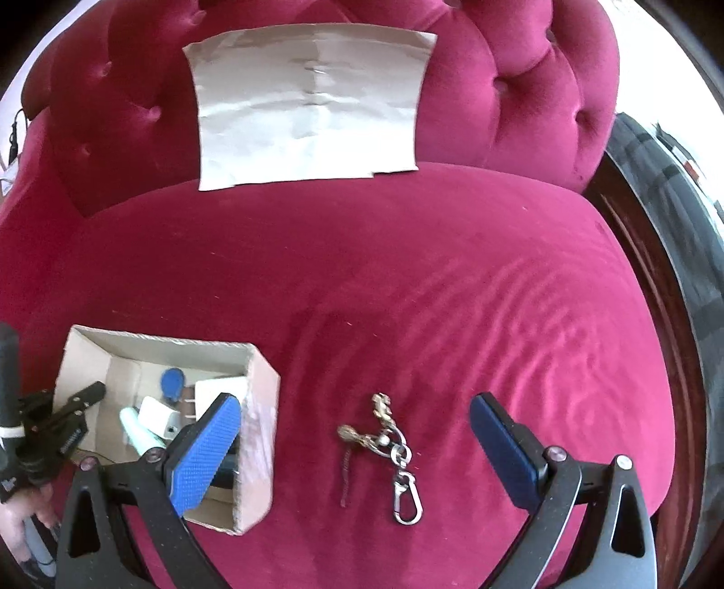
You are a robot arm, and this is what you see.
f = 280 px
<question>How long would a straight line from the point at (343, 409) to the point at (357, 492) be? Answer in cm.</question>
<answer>Looks like 6.8 cm.</answer>
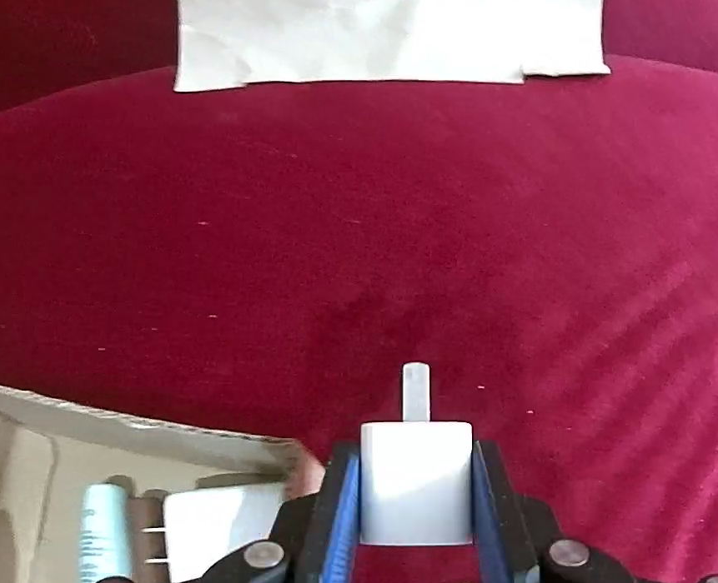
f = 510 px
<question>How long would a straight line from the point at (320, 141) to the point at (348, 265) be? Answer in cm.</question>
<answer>Looks like 9.0 cm.</answer>
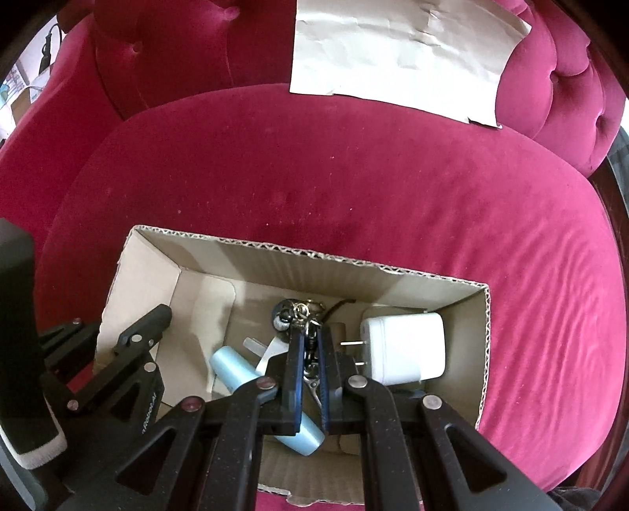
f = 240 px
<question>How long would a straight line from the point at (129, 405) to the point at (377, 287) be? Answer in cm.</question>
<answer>Looks like 14.7 cm.</answer>
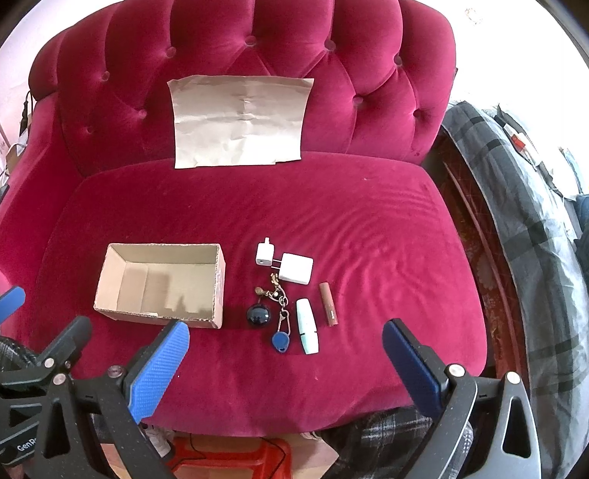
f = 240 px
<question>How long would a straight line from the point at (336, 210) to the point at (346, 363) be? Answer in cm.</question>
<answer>Looks like 29.5 cm.</answer>
